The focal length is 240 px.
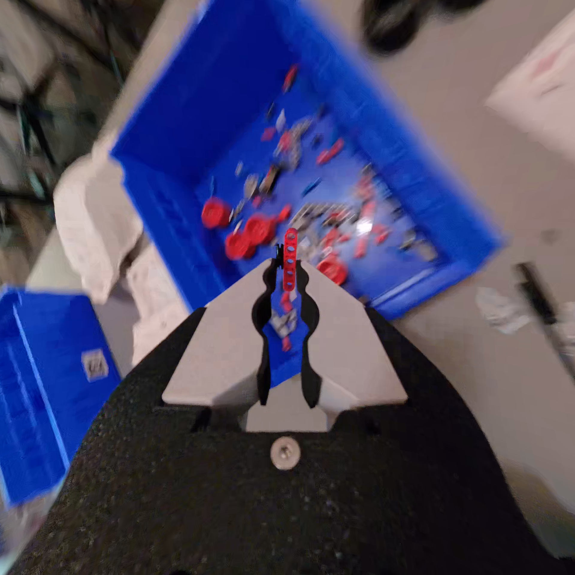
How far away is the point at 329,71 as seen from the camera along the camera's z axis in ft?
0.608

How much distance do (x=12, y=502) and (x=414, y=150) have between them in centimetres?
69.8

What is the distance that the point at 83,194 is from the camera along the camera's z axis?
332mm

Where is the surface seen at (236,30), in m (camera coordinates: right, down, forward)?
(-0.045, -0.228, 0.215)

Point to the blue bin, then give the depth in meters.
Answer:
(448, 199), 0.147 meters

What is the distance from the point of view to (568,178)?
19.2 centimetres

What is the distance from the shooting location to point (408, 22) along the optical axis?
211 mm

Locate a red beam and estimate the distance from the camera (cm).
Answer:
(289, 260), 14.9 cm

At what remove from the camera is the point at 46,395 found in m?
0.325

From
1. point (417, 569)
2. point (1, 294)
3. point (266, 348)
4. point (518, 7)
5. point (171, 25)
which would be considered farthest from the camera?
point (1, 294)

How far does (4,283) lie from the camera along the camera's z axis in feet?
6.590

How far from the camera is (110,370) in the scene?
1.353 feet

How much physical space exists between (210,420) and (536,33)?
1.144 ft

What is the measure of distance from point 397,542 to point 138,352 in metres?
0.327

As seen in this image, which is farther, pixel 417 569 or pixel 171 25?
pixel 171 25

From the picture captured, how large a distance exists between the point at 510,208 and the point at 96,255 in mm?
506

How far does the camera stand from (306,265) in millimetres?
127

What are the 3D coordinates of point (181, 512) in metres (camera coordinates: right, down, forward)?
(-0.019, 0.039, 0.042)

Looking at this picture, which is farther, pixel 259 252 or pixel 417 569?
pixel 259 252
